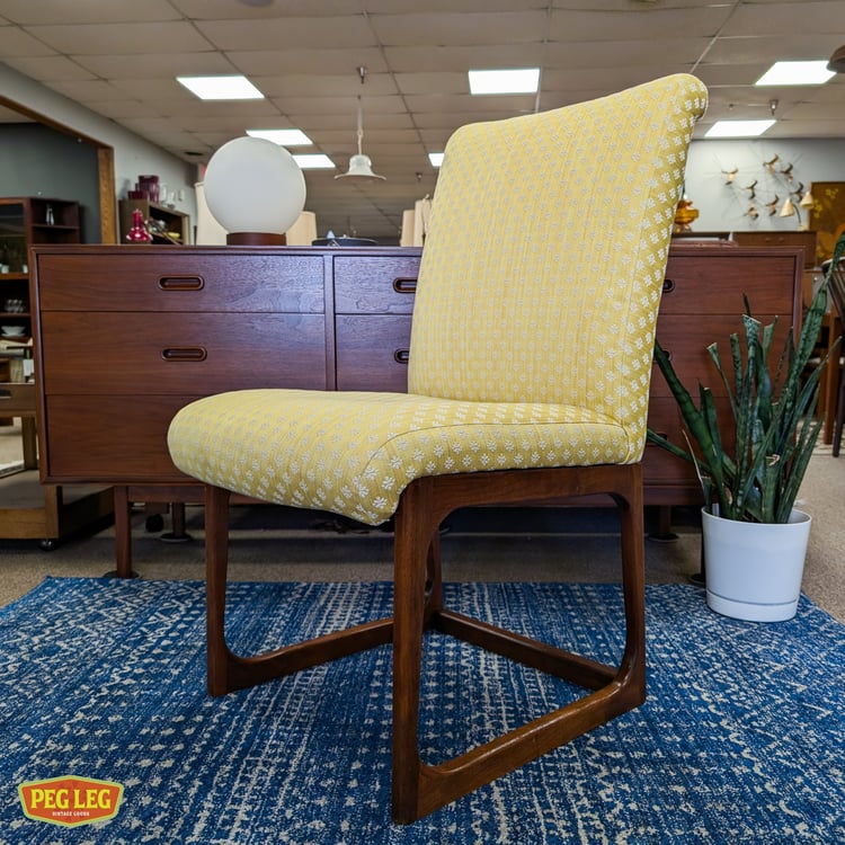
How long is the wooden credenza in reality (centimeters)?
close to 179 cm
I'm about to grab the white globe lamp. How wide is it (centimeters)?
The white globe lamp: about 24 cm.
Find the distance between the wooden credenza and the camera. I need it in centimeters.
I'd say 272 cm.
